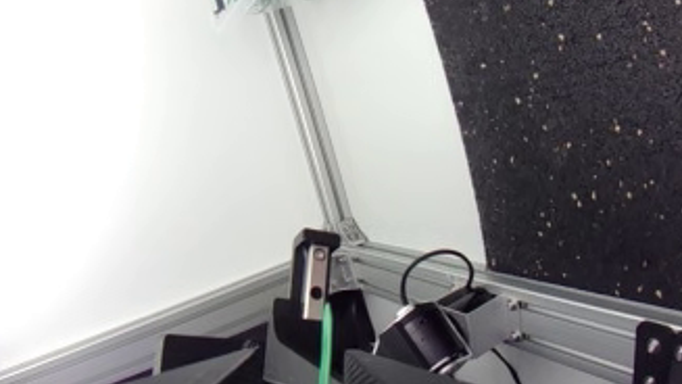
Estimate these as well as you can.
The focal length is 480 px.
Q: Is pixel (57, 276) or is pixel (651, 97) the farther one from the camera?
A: Pixel (57, 276).
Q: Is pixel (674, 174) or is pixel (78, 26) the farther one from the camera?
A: Pixel (78, 26).
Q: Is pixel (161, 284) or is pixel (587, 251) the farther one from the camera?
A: Pixel (161, 284).
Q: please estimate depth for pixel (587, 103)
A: Approximately 14.5 in.
